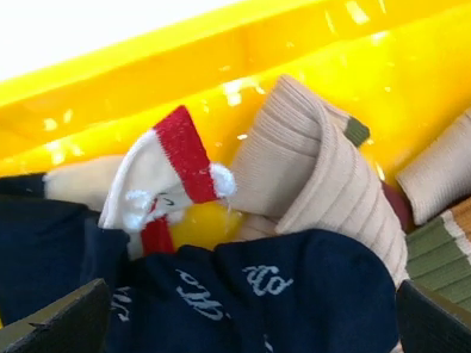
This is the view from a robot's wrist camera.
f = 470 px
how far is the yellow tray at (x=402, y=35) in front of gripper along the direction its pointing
about 17.0 cm
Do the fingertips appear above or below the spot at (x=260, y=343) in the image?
above
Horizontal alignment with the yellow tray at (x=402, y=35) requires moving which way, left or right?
right
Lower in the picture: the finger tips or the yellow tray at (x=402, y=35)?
the finger tips
